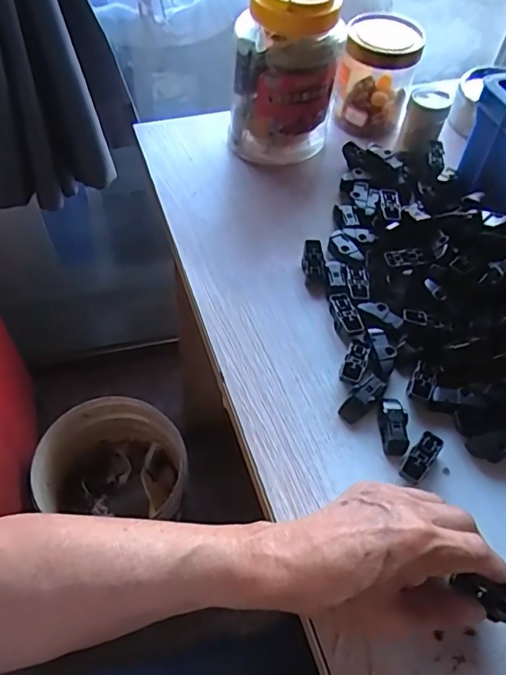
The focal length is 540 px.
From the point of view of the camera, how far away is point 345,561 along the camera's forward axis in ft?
1.024

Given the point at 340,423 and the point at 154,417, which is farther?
the point at 154,417

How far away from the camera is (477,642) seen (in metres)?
0.347

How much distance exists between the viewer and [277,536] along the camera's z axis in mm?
334

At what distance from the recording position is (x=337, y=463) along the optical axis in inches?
16.24

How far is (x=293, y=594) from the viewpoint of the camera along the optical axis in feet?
1.024

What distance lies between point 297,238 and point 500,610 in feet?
1.198

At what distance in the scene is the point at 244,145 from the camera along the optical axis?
60.9 centimetres

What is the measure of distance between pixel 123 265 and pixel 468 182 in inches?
39.88

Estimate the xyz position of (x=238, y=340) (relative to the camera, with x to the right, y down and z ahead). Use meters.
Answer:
(-0.013, 0.002, 0.472)

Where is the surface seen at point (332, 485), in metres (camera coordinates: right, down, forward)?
(0.059, 0.110, 0.399)

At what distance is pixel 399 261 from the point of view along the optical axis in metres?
0.489

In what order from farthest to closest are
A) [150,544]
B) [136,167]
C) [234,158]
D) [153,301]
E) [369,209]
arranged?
[153,301], [136,167], [234,158], [369,209], [150,544]

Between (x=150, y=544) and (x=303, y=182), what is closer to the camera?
(x=150, y=544)

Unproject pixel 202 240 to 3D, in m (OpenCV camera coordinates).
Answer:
(-0.051, -0.099, 0.545)

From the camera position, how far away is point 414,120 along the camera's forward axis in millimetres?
594

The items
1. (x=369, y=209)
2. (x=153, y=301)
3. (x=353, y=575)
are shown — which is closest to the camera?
(x=353, y=575)

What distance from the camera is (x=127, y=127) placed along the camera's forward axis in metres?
0.719

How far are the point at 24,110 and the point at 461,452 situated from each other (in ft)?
1.957

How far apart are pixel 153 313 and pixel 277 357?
3.307 feet

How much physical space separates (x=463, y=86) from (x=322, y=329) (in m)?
0.400

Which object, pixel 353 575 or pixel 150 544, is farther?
pixel 150 544

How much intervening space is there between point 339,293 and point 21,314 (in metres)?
1.141
